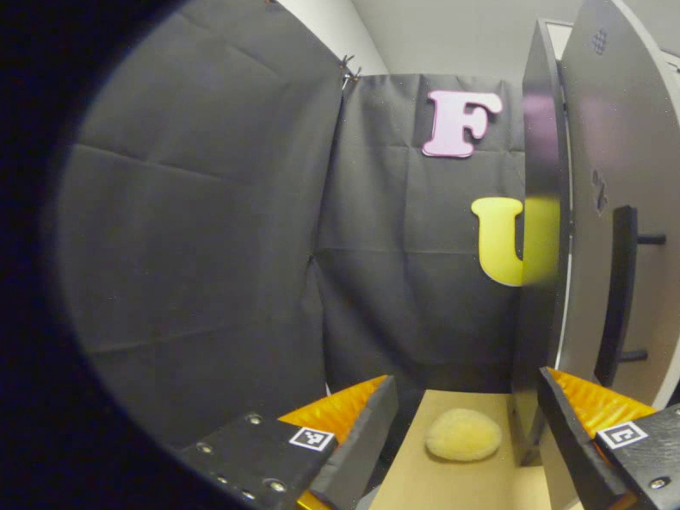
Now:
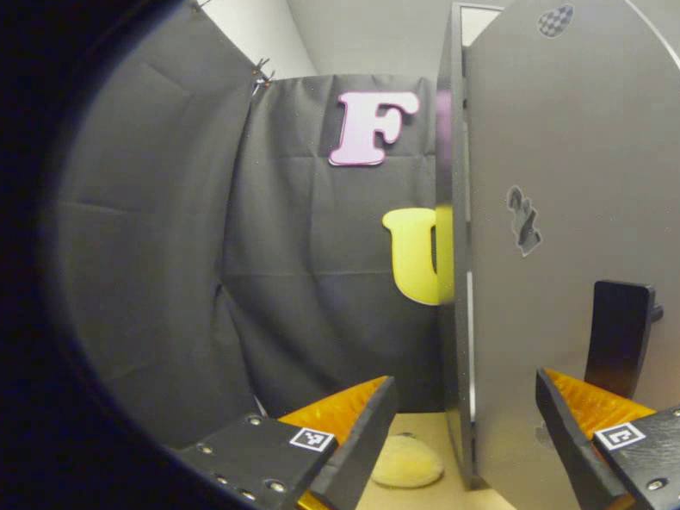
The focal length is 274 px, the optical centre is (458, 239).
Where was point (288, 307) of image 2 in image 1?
[377, 280]
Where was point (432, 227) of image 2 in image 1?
[517, 216]
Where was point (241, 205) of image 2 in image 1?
[337, 186]
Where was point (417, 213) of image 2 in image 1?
[503, 202]
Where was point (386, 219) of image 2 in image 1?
[474, 206]
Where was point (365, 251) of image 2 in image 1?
[455, 234]
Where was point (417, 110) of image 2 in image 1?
[500, 110]
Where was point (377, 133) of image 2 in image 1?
[466, 128]
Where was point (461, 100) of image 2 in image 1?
[561, 104]
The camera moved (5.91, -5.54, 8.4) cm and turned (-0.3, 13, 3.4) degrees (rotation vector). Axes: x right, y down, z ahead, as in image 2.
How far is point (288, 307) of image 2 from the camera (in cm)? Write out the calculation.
Same point in image 1: (377, 280)
Lens distortion: too large to triangulate
Depth by eye ≈ 62.1 cm
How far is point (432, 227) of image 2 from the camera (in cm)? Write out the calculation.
Same point in image 1: (517, 216)
Lens distortion: small
With the camera's turn undone = (517, 216) rotated by (0.3, -13, -3.4) degrees = (453, 214)
Disparity in x = 453 - 432 = 21 px
Pixels from centre = 453 - 458 = -5 px
Depth = (focal length · move right - pixels from centre · move ahead) / disparity = (274 · 5.91 - (-5) · 8.4) / 21 = (1619.34 - (-42)) / 21 = 1661.34 / 21 = 79.1 cm
